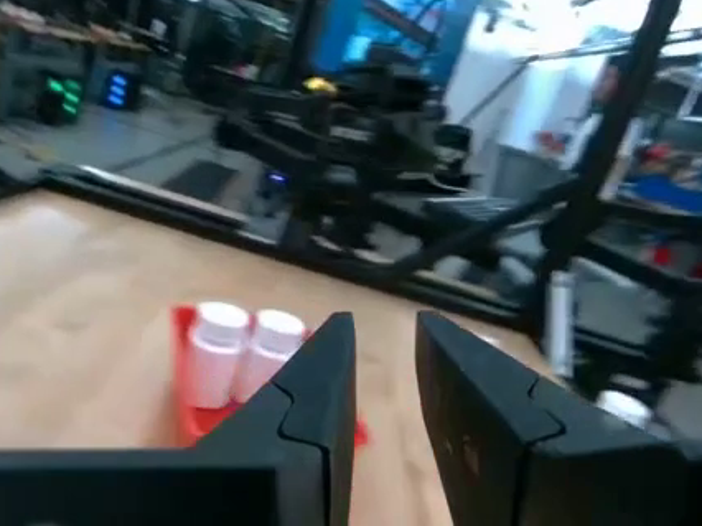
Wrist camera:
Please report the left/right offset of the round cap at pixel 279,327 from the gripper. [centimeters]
Left: 5.0 cm.

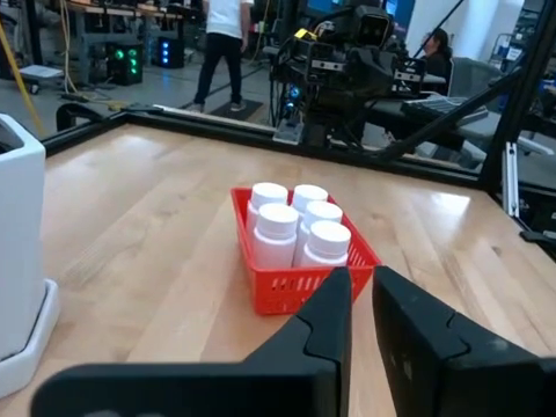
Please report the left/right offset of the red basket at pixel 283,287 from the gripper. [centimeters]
Left: 4.3 cm.

